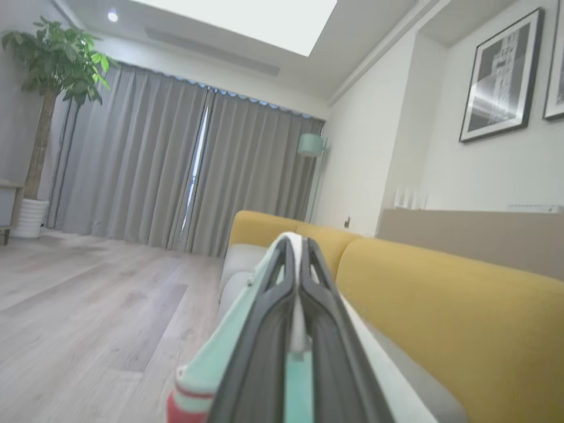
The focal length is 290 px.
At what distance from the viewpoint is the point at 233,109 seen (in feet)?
11.928

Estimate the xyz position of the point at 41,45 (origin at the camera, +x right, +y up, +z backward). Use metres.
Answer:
(-1.977, 1.367, -2.403)

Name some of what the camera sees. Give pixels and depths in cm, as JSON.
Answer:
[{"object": "plant", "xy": [57, 59], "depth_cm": 246.5}]

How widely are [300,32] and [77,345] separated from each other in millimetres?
2928

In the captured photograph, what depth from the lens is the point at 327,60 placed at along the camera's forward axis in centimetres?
305.9

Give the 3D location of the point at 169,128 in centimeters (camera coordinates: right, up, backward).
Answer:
(-132.6, 98.1, -349.5)

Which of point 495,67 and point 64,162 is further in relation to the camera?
point 64,162

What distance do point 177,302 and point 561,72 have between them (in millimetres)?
2323

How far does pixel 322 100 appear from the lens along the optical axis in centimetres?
384.5

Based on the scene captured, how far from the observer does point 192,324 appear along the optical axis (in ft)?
5.102

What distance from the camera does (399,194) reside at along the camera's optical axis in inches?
75.16

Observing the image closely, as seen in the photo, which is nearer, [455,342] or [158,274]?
[455,342]

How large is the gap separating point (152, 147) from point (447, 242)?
327.9cm

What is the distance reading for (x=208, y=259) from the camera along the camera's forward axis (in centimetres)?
330.6

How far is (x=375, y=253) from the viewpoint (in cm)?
135.5

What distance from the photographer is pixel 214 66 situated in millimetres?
3573

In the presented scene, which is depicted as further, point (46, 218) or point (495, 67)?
point (46, 218)

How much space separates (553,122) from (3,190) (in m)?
3.363
